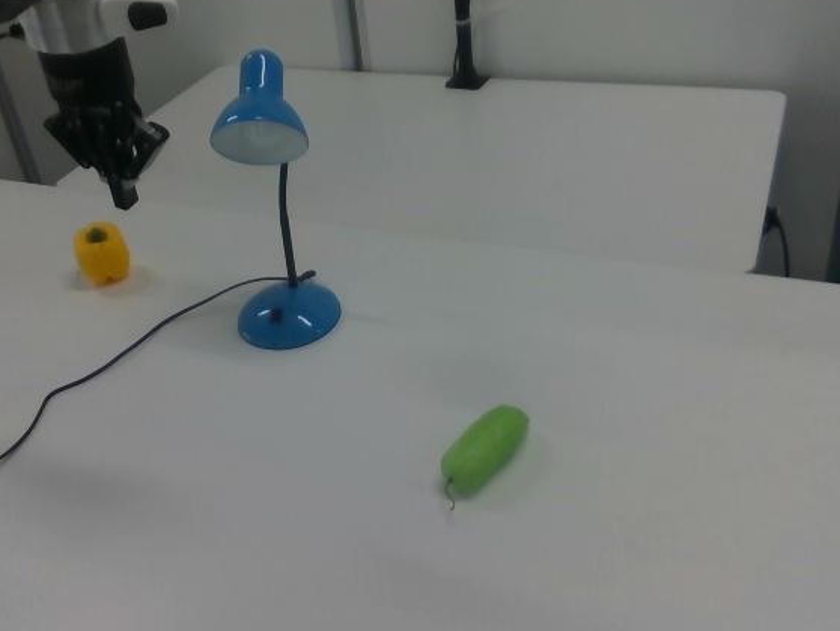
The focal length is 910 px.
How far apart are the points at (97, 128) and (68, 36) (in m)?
0.10
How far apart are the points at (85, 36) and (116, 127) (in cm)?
9.9
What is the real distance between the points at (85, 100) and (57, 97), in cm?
2.7
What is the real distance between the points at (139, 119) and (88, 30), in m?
0.10
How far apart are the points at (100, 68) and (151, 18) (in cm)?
6.1
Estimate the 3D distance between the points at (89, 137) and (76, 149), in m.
0.04
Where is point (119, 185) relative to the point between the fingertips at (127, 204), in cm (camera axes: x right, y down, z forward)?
0.0, -1.5, -2.8
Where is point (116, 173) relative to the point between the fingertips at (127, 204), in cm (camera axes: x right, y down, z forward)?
0.0, -2.6, -4.1
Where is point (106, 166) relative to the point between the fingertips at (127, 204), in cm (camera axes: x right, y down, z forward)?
-1.0, -3.3, -3.9
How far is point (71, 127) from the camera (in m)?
0.87
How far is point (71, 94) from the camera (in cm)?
79.4
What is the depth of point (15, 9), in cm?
67.4
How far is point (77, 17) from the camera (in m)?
0.75
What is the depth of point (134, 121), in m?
0.83
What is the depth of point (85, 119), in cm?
84.1
